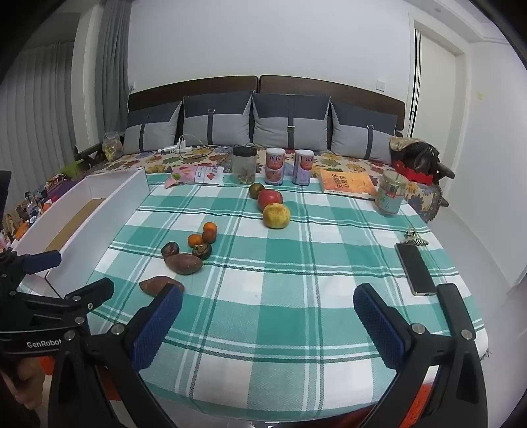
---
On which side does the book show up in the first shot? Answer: Right.
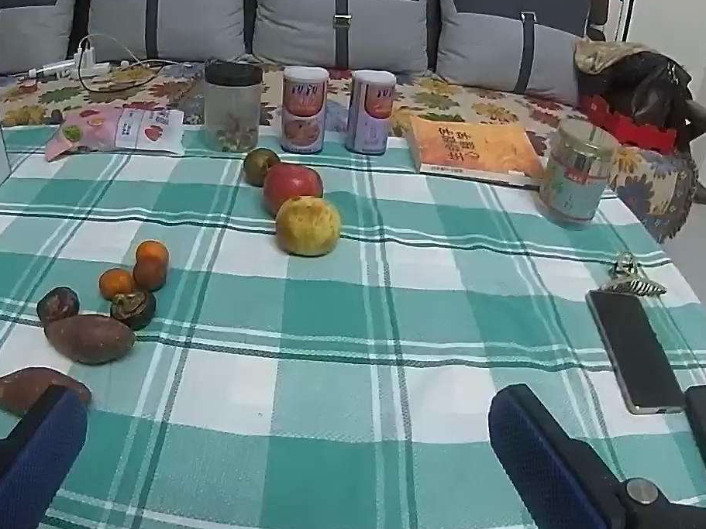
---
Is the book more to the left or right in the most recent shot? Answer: Right.
